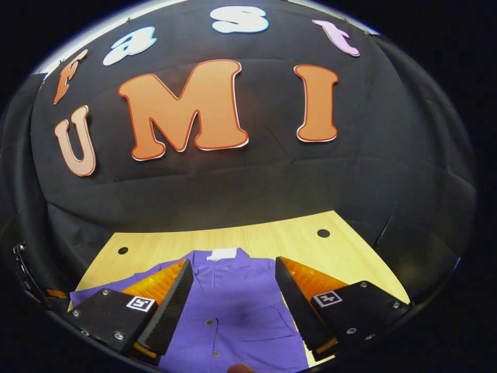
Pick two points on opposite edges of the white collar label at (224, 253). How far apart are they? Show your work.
Actual span ≈ 8.7 cm
Opposite edges: (210, 255), (236, 253)
Span in pixels = √((236 - 210)² + (255 - 253)²) = 26 px
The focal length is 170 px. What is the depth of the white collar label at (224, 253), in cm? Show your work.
Depth = focal length · actual span / span in pixels = 170 · 8.7 / 26 = 56.9 cm
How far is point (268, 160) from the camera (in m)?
0.496
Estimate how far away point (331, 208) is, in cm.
66.3
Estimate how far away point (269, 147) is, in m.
0.469
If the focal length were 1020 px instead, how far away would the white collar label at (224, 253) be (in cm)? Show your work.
Depth = focal length · actual span / span in pixels = 1020 · 8.7 / 26 = 341.3 cm
